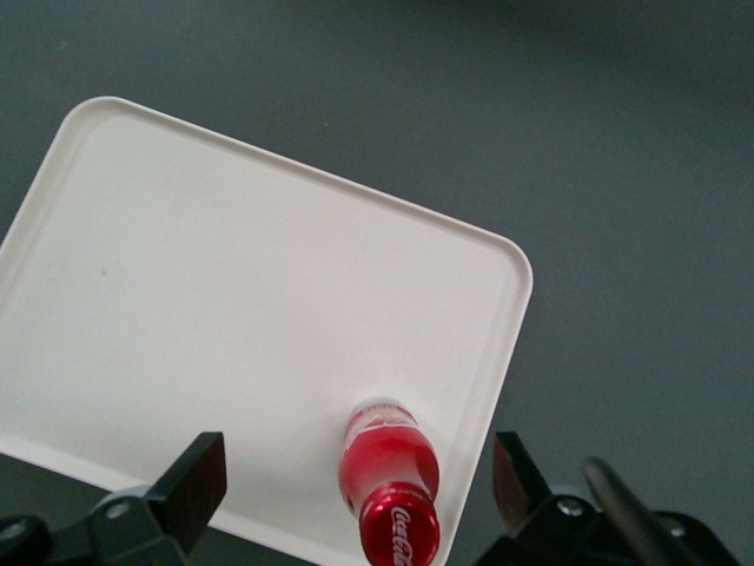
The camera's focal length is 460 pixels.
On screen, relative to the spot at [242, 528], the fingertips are higher.
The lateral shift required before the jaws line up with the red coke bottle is 1.3 cm to the right.
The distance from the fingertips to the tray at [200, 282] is 22.5 cm.
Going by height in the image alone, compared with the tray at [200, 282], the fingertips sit lower.
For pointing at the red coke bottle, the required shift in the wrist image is down.
